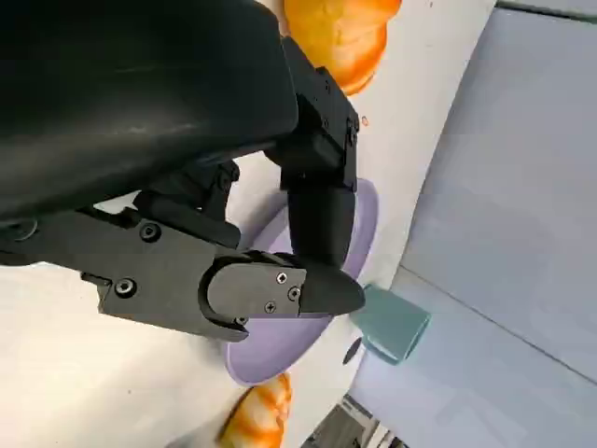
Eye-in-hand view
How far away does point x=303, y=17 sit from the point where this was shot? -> 7.1 in or so.
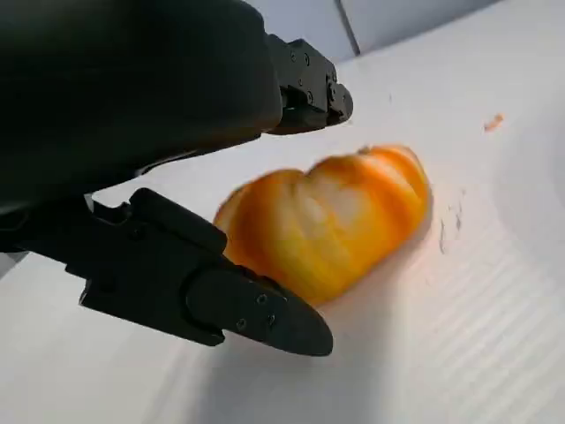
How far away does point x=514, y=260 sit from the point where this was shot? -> 4.6 in or so.
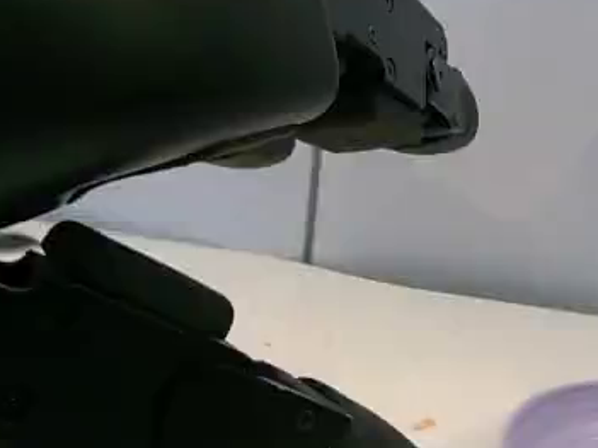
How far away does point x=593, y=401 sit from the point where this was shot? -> 11.3 in or so.
